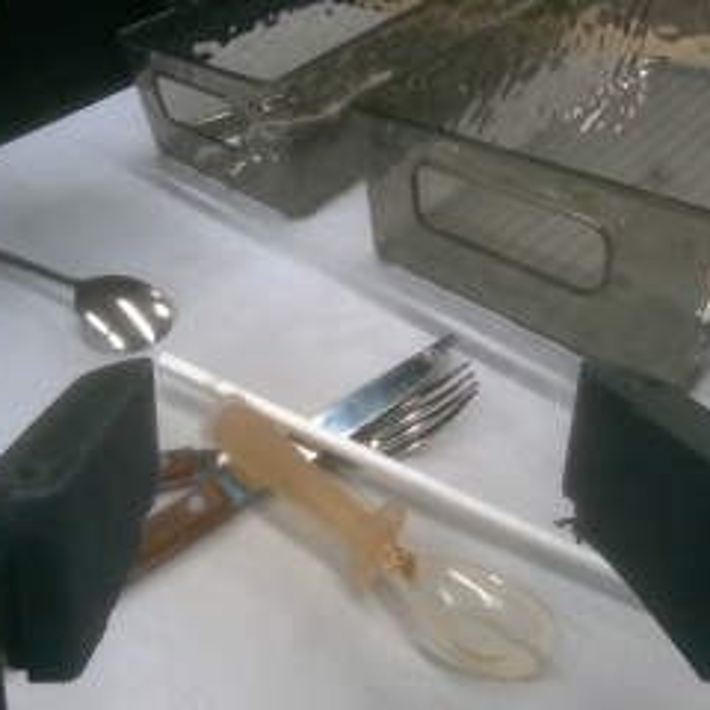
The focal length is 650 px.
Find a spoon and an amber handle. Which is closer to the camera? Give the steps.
Spoon: pixel (486, 628), depth: about 18.0 cm
Amber handle: pixel (176, 525), depth: about 20.9 cm
Comparison: 18.0 < 20.9
Closer: spoon
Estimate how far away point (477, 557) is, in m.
0.197
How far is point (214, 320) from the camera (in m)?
0.299
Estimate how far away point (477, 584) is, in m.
0.189
